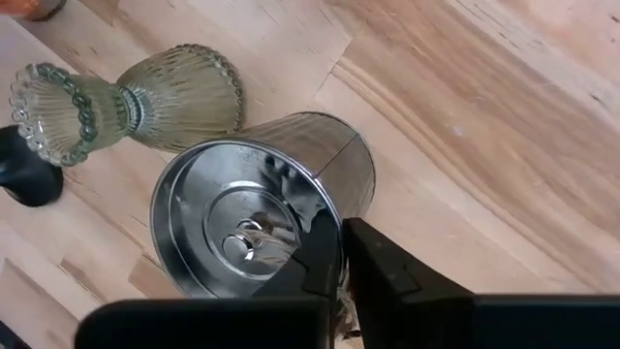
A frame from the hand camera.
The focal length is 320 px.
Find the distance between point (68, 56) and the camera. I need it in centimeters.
Roughly 20.7cm
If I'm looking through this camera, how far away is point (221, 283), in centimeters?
Roughly 13.0cm
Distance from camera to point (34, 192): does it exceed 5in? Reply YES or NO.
YES
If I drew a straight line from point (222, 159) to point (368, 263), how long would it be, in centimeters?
Roughly 6.9cm
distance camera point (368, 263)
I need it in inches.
Roughly 2.9in
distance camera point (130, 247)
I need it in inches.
Roughly 10.0in
